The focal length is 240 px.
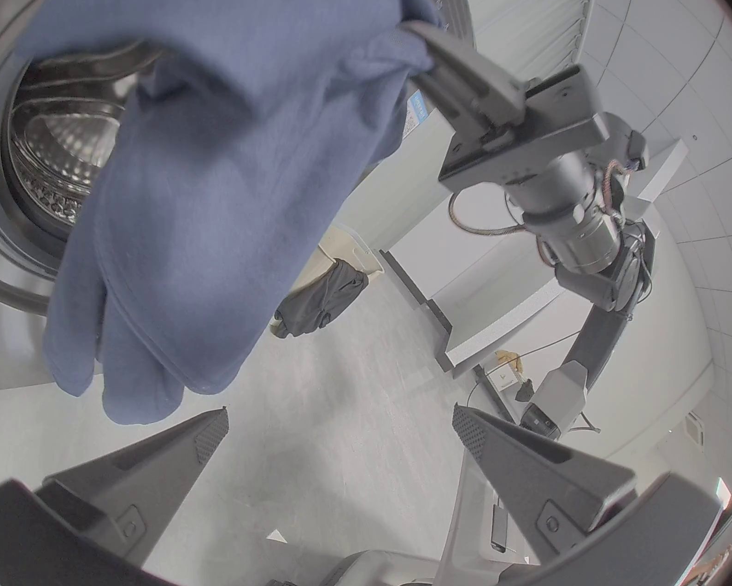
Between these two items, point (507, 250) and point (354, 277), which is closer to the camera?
point (354, 277)

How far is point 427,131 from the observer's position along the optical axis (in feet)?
3.845

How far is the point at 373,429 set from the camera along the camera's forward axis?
0.847 meters

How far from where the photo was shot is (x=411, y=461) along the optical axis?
0.877 m

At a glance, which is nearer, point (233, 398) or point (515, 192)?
point (515, 192)

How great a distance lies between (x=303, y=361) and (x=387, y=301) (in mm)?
1098

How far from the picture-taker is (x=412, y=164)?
1.393 metres

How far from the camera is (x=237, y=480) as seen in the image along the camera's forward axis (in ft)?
1.306

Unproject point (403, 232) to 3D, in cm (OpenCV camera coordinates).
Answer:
(38.1, -60.5, 237.7)

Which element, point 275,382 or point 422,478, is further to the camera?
point 422,478

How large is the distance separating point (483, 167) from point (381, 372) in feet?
3.690

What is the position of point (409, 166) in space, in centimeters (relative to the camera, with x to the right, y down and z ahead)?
(28.4, -78.4, 138.5)

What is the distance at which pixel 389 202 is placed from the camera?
1659mm

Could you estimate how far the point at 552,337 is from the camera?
198.7cm

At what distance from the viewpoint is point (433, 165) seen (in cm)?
154.3

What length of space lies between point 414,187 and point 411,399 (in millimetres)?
1420

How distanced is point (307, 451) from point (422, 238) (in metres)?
2.196
